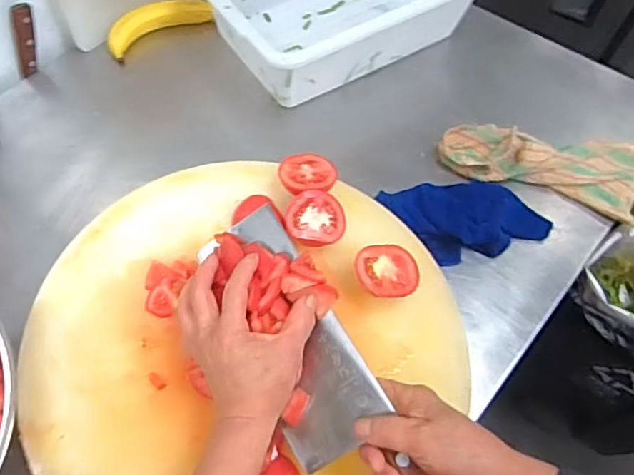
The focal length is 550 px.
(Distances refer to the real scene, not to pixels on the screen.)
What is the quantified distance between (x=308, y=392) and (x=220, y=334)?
9.7 cm

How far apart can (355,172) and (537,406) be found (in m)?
0.889

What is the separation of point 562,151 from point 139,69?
0.621 metres

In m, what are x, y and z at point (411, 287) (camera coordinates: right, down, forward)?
(0.092, 0.050, 0.573)

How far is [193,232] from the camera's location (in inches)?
24.23

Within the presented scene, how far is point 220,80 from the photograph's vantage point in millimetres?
845

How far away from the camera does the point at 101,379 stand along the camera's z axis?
0.537 metres

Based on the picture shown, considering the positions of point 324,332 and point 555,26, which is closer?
point 324,332

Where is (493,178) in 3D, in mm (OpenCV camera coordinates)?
(223, -77, 739)

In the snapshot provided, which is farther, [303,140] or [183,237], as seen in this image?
[303,140]

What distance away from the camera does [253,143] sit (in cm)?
78.6

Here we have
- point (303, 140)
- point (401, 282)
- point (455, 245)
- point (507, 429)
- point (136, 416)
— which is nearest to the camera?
point (136, 416)

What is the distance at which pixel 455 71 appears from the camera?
892 mm

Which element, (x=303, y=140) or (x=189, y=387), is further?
(x=303, y=140)

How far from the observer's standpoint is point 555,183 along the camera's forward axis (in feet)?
2.446

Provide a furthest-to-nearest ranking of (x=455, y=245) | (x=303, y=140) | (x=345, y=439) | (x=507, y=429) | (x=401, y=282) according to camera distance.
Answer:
1. (x=507, y=429)
2. (x=303, y=140)
3. (x=455, y=245)
4. (x=401, y=282)
5. (x=345, y=439)

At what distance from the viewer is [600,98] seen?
2.696ft

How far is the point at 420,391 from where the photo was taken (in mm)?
452

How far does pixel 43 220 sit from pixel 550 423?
1181mm

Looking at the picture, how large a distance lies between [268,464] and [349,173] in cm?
38.6

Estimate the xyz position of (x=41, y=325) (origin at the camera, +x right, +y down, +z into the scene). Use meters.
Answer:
(-0.295, 0.094, 0.554)

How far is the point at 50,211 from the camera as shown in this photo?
0.705m

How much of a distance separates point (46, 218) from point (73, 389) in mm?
273
